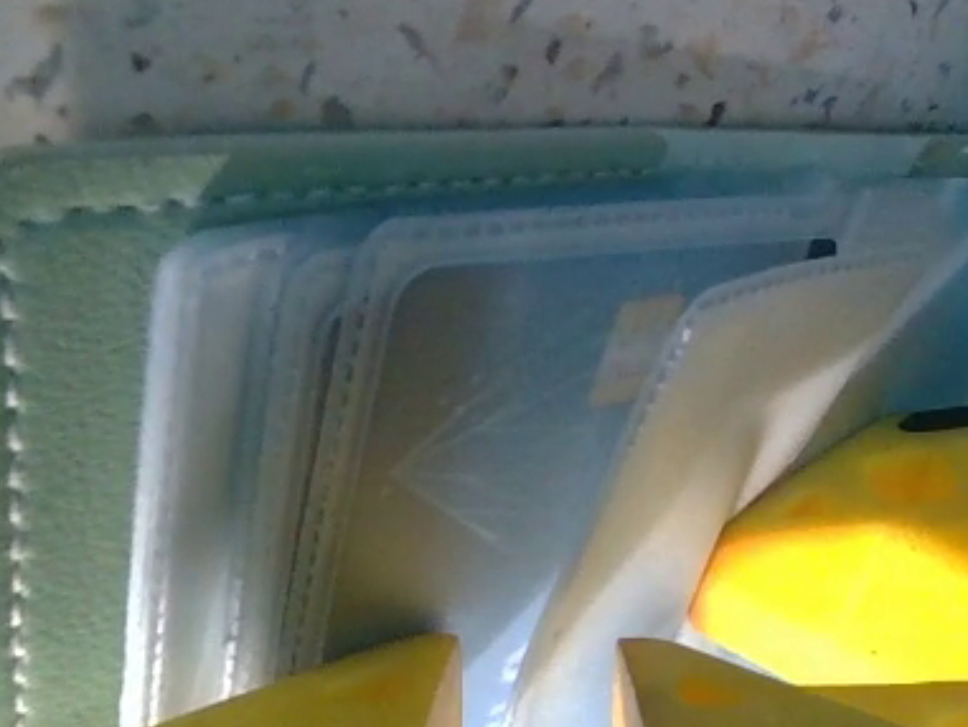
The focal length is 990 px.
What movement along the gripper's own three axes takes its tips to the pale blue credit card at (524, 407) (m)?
0.001 m left, 0.025 m up and 0.010 m forward, gripper frame.
